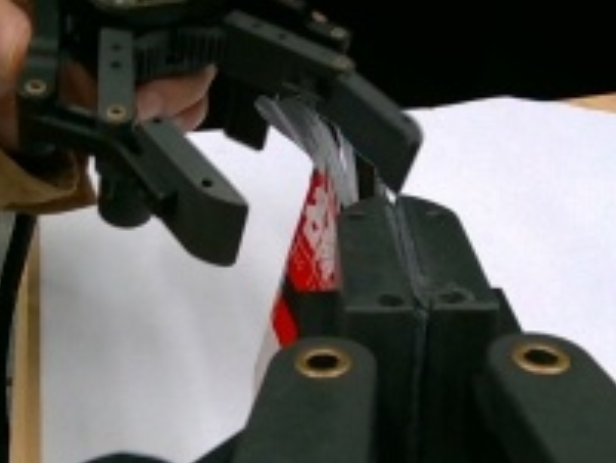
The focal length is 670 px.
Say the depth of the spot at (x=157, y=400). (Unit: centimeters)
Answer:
31.5 centimeters.
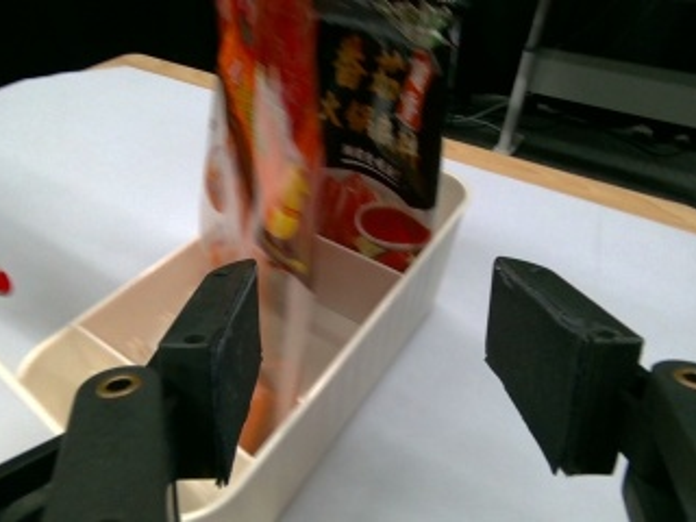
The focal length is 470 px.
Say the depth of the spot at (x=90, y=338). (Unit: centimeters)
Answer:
23.6 centimeters.
